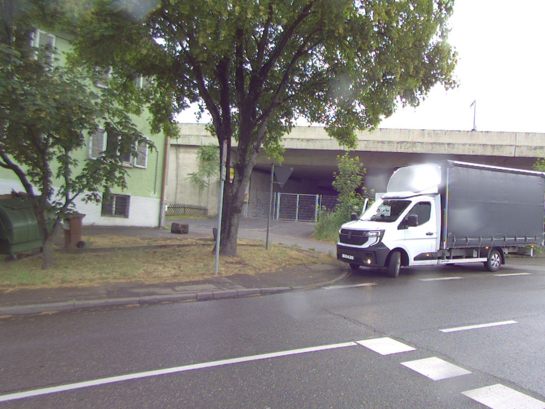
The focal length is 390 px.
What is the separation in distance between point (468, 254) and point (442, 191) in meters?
2.56

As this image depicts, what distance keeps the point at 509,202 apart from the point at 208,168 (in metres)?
23.0

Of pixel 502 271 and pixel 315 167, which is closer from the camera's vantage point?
pixel 502 271

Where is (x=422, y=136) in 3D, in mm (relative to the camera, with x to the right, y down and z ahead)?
(11372, -4930, 28739)

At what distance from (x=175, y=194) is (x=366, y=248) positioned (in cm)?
2550

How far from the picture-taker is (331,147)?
30532 millimetres

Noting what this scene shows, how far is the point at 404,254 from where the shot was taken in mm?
10636

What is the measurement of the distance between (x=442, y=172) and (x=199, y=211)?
24.5 m

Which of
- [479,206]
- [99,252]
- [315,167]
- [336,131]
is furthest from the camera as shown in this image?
[315,167]

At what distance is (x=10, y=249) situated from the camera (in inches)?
378

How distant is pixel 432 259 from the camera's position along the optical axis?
10933mm

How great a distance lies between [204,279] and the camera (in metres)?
8.75

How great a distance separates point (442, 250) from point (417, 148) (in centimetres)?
1893

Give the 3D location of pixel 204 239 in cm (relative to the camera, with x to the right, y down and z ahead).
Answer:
(-238, 119, 1411)

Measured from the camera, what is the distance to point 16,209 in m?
9.49

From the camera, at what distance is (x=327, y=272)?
10210 mm

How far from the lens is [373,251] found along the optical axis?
401 inches

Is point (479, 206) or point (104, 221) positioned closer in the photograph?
point (479, 206)

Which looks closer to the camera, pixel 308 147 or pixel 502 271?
pixel 502 271

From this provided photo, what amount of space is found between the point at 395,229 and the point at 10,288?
863cm

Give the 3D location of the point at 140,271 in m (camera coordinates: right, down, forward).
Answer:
(-3.02, 1.50, 9.30)

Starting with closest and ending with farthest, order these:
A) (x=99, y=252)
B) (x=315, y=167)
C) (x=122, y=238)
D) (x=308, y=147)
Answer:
(x=99, y=252), (x=122, y=238), (x=308, y=147), (x=315, y=167)

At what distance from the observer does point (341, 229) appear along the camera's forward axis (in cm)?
1112
